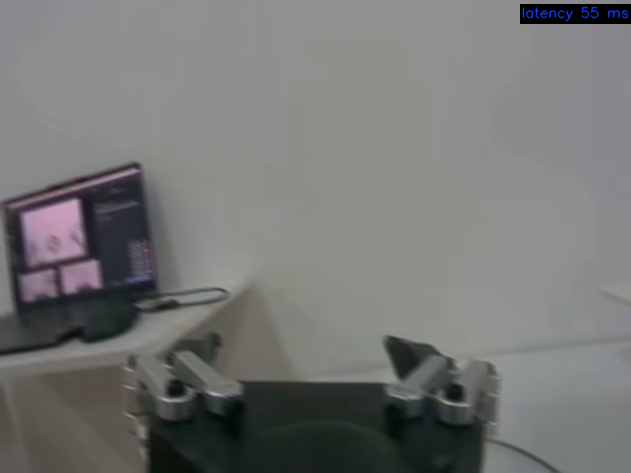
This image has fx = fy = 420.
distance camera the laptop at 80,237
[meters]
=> about 0.841m
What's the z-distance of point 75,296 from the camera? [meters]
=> about 0.842m
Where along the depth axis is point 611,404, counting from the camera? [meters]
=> about 0.528m
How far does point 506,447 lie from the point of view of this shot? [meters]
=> about 0.489m
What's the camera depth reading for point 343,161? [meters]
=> about 0.743m
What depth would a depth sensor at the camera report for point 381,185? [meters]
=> about 0.733m
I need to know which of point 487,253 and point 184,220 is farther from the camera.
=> point 184,220
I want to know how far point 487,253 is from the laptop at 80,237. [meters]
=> about 0.778m
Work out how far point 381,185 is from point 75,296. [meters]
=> about 0.654m
